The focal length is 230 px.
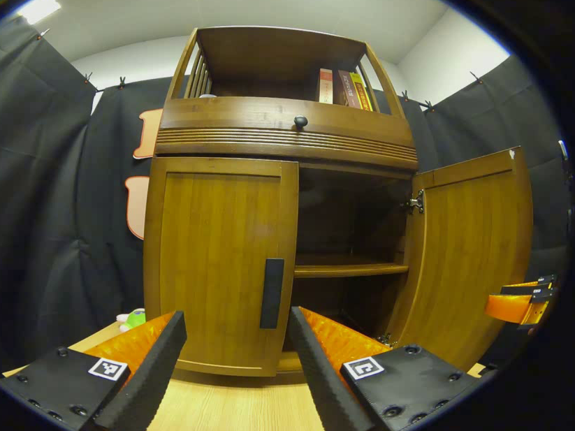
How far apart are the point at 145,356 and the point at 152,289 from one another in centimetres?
34.2

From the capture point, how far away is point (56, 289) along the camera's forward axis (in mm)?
493

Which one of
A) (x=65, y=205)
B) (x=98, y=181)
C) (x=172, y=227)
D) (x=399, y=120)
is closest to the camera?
(x=172, y=227)

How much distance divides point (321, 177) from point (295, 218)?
14.6 centimetres

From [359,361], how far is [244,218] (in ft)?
1.099

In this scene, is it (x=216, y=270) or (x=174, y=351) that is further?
(x=216, y=270)

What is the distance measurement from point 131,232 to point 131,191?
0.725 ft

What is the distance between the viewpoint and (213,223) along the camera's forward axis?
37.6cm

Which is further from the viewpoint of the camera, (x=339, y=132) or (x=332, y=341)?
(x=339, y=132)

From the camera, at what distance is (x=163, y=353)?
8.6 centimetres

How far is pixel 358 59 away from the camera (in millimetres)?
618

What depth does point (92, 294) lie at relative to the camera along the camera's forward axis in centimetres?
68.7

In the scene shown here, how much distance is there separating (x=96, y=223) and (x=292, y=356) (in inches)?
40.47

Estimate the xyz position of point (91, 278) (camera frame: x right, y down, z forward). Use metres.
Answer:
(-0.886, 0.352, 0.700)

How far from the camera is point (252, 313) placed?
1.249 feet

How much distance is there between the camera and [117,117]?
2.672 feet

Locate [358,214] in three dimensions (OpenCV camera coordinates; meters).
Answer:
(0.250, -0.005, 0.761)

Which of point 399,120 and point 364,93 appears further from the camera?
point 364,93

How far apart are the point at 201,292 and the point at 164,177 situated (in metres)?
0.254

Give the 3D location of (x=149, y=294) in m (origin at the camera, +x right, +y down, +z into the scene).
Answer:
(-0.255, 0.179, 0.346)

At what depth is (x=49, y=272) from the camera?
473 millimetres

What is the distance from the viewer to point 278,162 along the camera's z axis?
0.399m

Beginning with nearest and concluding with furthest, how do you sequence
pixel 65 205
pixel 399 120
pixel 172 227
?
pixel 172 227
pixel 399 120
pixel 65 205
